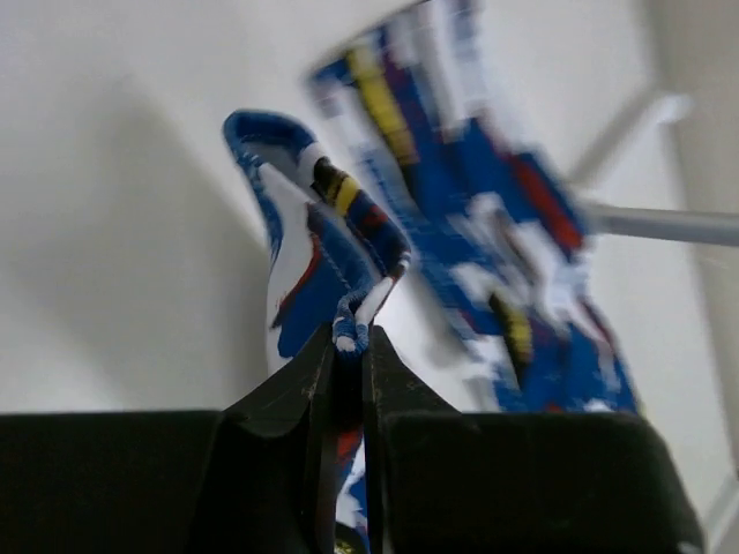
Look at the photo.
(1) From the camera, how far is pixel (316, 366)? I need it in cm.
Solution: Depth: 10.3cm.
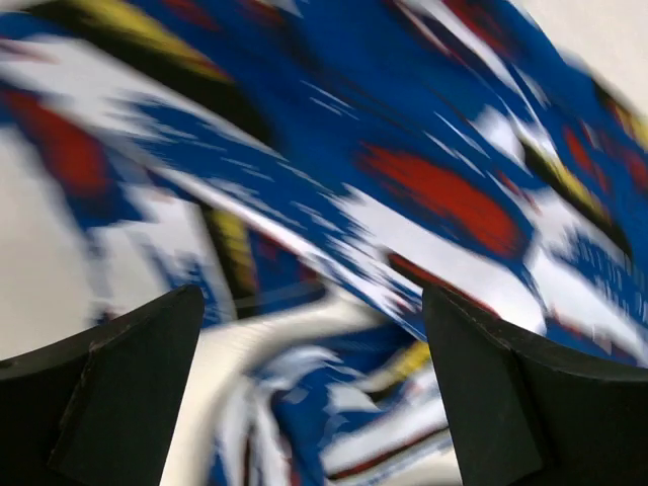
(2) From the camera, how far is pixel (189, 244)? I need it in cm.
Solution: Depth: 24.6cm.
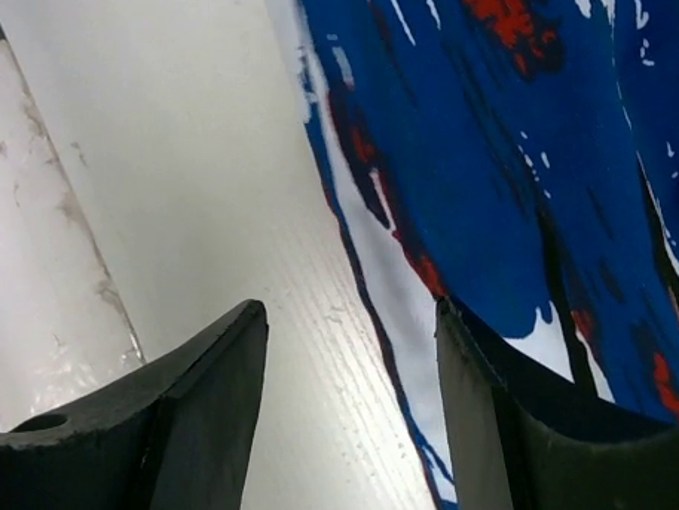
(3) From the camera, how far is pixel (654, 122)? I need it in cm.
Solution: Depth: 19.6cm.
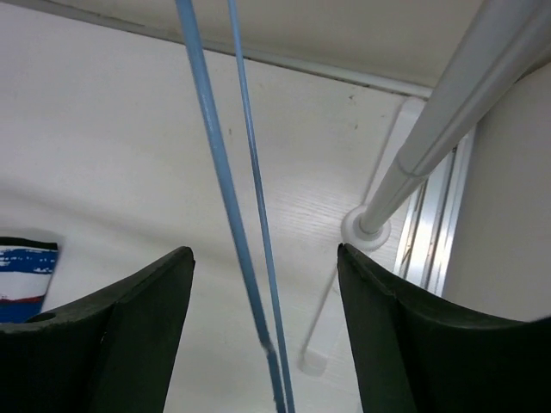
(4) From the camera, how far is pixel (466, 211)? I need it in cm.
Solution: Depth: 45.4cm.
